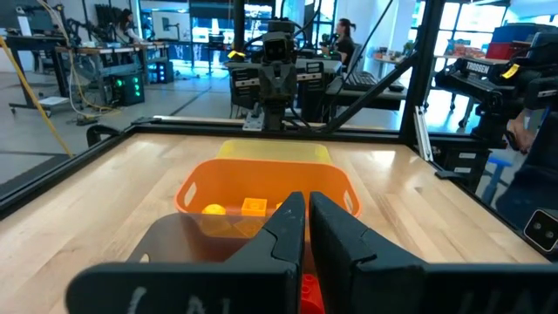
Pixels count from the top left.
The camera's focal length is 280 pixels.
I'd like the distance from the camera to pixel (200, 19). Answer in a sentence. Its depth is about 4.75 meters.
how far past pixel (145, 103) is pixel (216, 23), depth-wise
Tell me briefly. by 0.67 meters
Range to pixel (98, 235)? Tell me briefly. Estimated at 0.36 meters.
